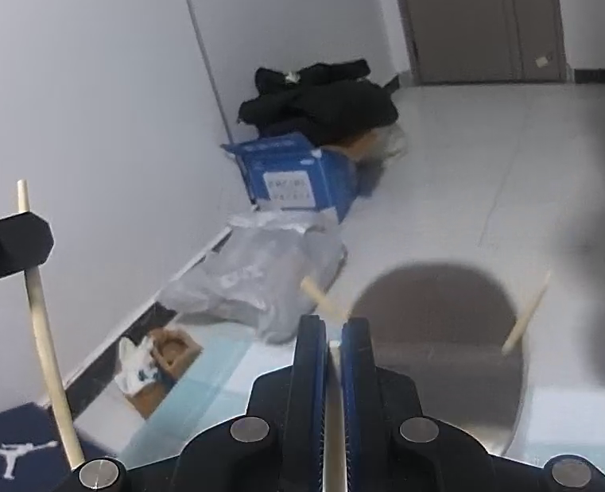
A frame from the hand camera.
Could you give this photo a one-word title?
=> Sticks
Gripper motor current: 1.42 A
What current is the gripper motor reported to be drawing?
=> The gripper motor is drawing 1.42 A.
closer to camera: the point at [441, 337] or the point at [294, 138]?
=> point at [441, 337]
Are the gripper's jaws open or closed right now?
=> Closed, or nearly so
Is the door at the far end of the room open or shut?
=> Shut
